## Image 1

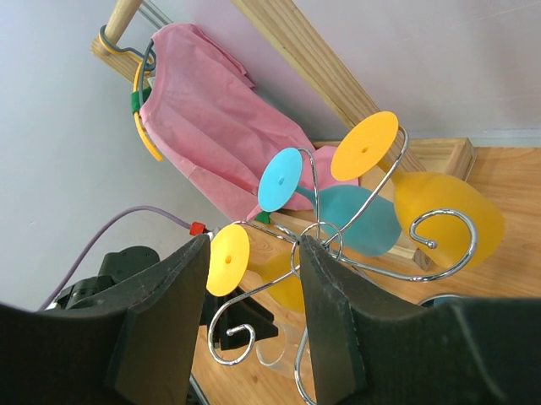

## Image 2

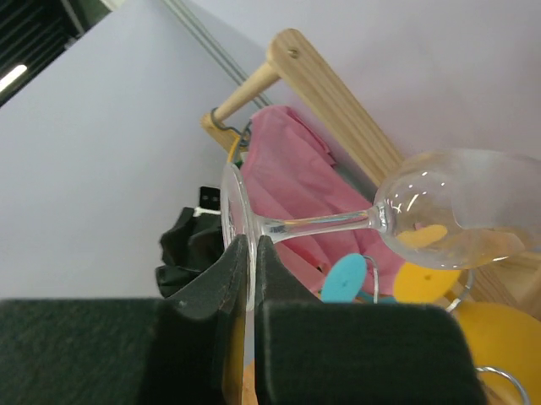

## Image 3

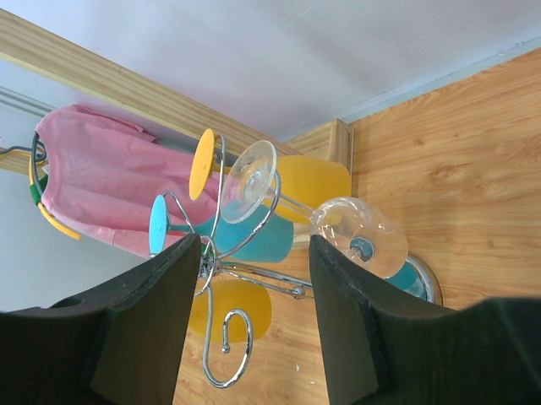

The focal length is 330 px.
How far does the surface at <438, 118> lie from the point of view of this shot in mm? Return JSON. {"result_mm": 514}
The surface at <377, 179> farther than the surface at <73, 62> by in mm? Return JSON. {"result_mm": 208}
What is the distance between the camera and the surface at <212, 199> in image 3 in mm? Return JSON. {"result_mm": 892}
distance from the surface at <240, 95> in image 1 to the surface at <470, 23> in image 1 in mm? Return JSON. {"result_mm": 524}
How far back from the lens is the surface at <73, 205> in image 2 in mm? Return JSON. {"result_mm": 841}
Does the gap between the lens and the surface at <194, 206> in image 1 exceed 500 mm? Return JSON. {"result": true}
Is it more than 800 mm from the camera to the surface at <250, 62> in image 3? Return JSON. {"result": false}
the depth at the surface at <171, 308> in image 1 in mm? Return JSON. {"result_mm": 91}
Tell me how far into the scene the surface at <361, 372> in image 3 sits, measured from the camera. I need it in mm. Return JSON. {"result_mm": 71}
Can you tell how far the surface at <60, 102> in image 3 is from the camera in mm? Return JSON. {"result_mm": 837}
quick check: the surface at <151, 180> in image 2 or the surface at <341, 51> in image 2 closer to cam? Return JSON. {"result": "surface at <341, 51> in image 2"}
